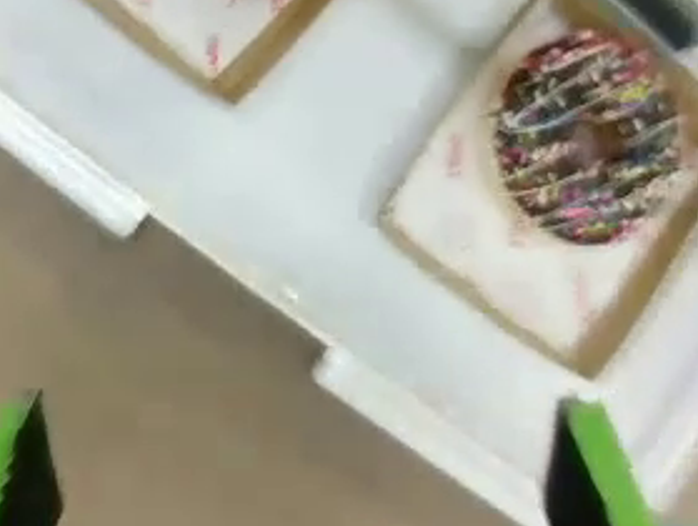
Query: I need to know if the sprinkled donut at 589,136 is closer than 50 cm to the camera. Reply YES or NO.
Result: YES
Query: Estimate the distance between the camera and the spot at pixel 128,371.
Result: 39.9 cm
Query: how far the sprinkled donut at 589,136 from the spot at pixel 226,424
Result: 20.8 cm
Query: How far apart are the spot at pixel 381,309 and the spot at pixel 374,226 in real space, point to point?
Result: 3.8 cm
Query: What's the z-distance of the spot at pixel 226,424 from the camera?
Result: 40.9 cm
Query: Give me the depth of the spot at pixel 374,226.
Result: 41.0 cm
Query: is the camera less than 30 cm away from the spot at pixel 106,349
Reply YES or NO.
Result: NO
Query: What depth would a depth sensor at the camera report for the spot at pixel 449,499?
Result: 43.0 cm
